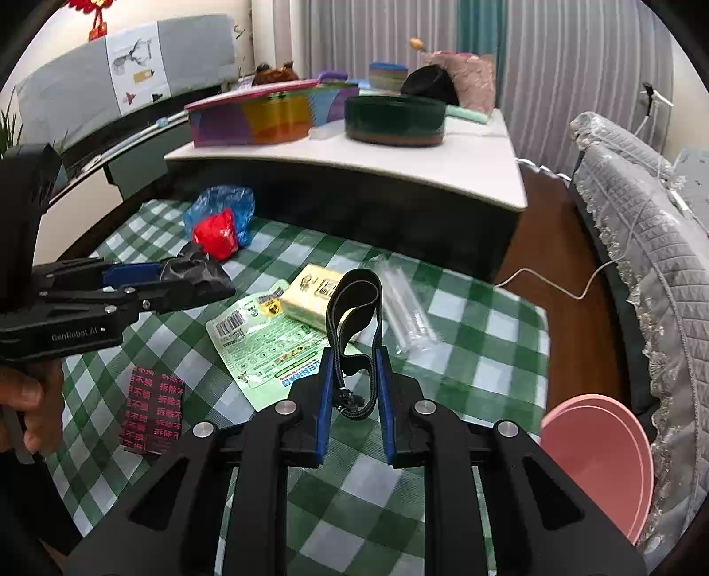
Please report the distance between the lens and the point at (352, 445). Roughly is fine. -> 0.17m
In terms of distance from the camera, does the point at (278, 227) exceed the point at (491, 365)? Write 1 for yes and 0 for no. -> 1
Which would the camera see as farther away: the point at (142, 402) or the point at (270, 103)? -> the point at (270, 103)
